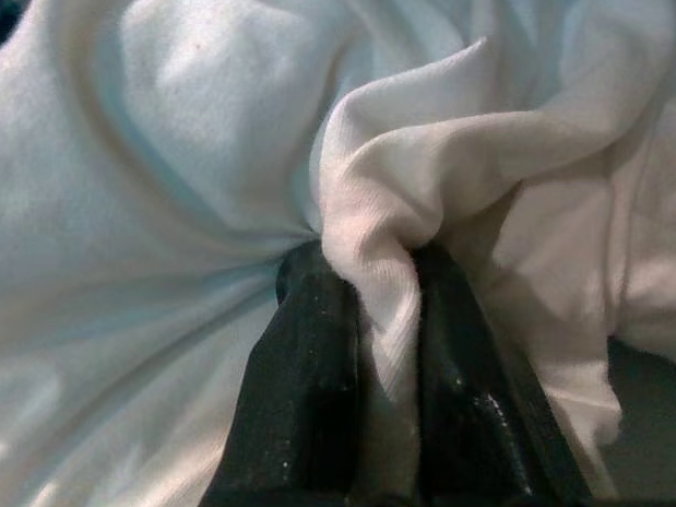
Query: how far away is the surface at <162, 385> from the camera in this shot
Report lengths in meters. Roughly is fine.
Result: The depth is 0.09 m.
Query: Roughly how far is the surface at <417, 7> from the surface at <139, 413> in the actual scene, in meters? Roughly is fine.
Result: Best guess: 0.10 m.
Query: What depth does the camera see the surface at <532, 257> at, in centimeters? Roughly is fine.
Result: Around 9 cm.
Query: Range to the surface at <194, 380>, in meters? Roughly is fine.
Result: Somewhere near 0.09 m.
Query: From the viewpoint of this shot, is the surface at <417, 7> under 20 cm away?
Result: Yes.
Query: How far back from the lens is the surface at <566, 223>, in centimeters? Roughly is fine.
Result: Approximately 9 cm.
